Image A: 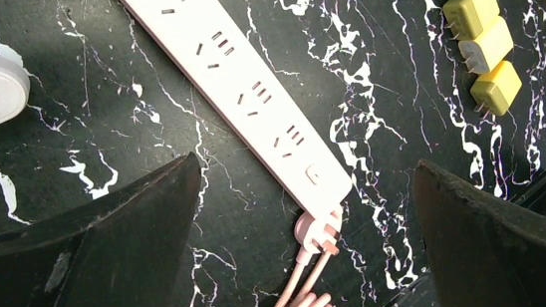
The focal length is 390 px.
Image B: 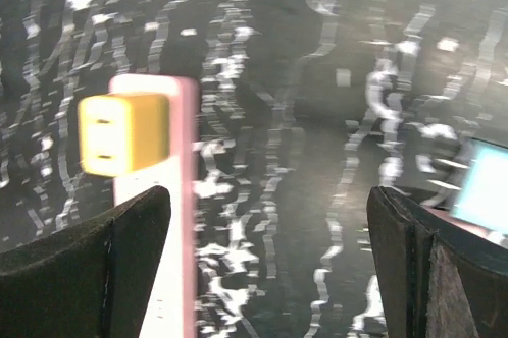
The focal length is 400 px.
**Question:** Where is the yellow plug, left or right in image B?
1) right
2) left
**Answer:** 2

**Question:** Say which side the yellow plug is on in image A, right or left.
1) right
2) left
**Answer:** 1

